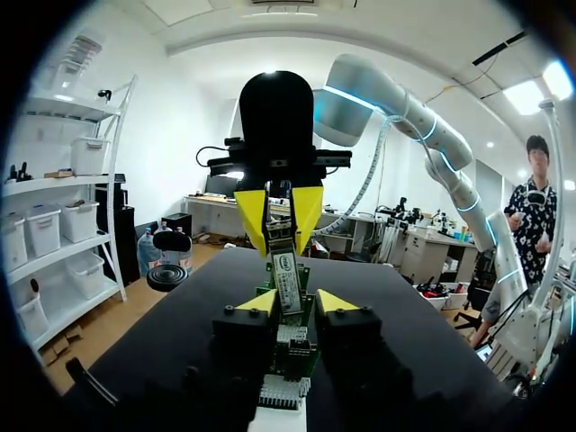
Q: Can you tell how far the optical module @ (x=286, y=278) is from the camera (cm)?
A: 10 centimetres
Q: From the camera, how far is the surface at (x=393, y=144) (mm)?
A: 2797 millimetres
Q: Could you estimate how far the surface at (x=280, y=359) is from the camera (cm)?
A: 12 centimetres
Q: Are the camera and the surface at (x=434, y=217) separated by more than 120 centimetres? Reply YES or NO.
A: YES
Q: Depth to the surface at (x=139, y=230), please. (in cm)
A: 162 centimetres
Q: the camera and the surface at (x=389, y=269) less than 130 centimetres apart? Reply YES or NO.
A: YES
